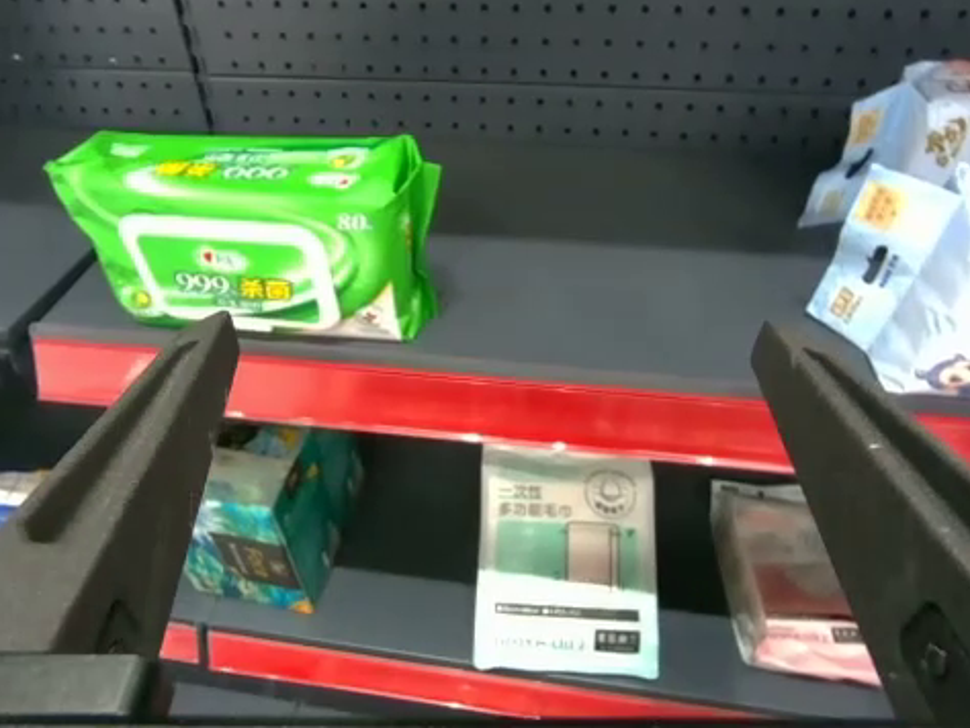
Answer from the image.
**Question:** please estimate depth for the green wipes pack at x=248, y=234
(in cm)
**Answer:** 34.6 centimeters

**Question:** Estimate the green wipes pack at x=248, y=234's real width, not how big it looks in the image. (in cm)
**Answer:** 10.9 centimeters

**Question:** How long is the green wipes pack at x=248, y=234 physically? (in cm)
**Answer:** 19.3 centimeters

